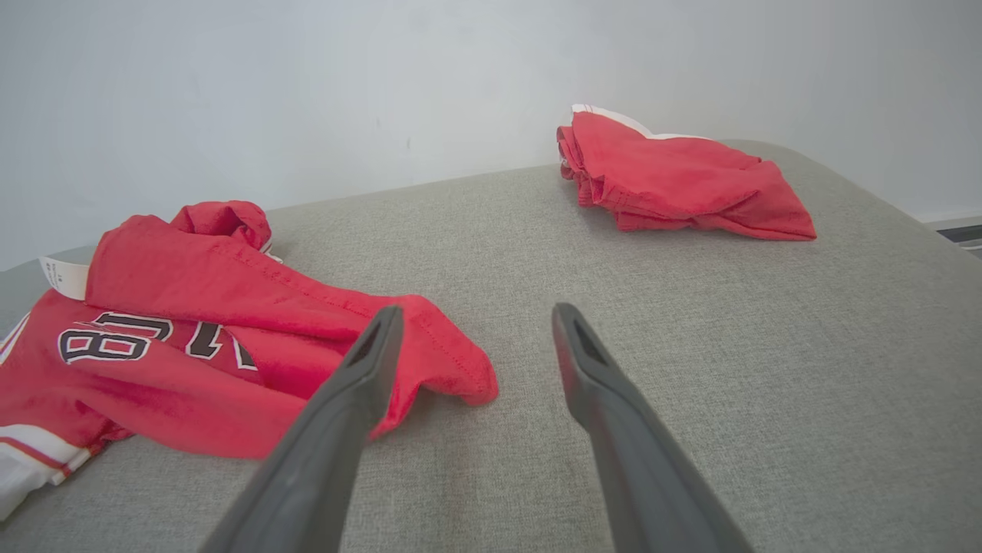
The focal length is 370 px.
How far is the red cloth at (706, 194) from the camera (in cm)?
25.3
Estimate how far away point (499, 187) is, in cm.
36.6
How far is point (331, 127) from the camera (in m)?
0.514
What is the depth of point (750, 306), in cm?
20.7
